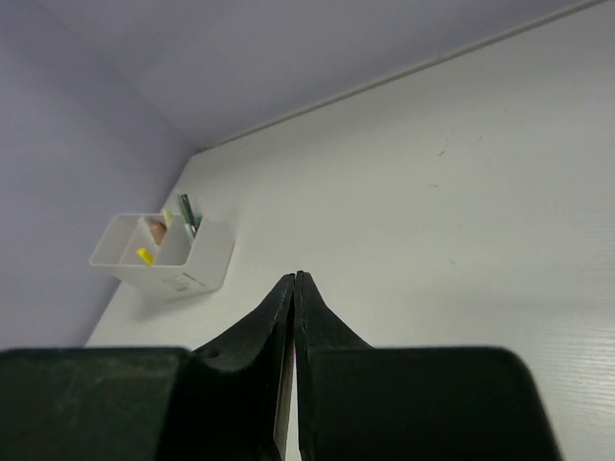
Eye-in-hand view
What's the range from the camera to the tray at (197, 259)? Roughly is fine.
53 centimeters
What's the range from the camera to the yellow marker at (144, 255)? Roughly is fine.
55 centimeters
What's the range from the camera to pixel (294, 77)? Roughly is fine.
71 centimeters
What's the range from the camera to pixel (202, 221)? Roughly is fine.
55 centimeters
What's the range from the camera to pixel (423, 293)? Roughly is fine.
36 centimeters
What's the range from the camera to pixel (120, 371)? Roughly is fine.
3 centimeters
